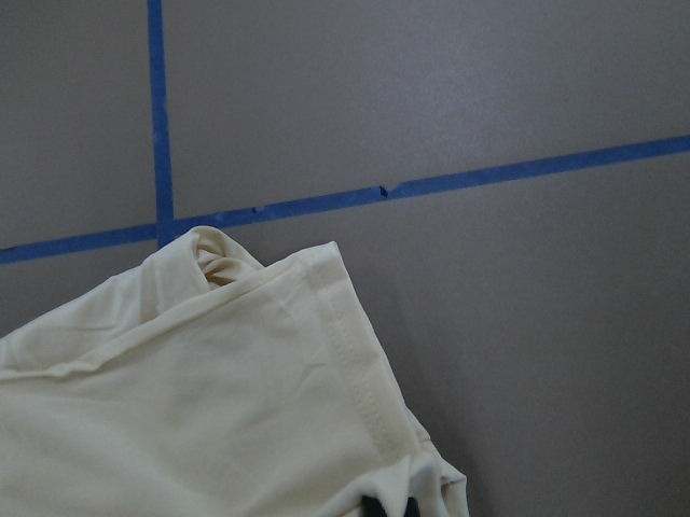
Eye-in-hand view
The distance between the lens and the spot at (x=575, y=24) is 32.0 centimetres.
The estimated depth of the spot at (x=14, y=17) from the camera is 34.6 centimetres.
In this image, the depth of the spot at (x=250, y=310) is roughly 24.8 centimetres.
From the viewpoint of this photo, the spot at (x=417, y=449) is 22.1 centimetres away.
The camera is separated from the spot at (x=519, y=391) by 24.9 centimetres.
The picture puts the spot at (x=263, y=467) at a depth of 22.5 centimetres.
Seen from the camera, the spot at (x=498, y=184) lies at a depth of 28.6 centimetres.
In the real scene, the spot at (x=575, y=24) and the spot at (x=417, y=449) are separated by 28.0 centimetres, point to point.
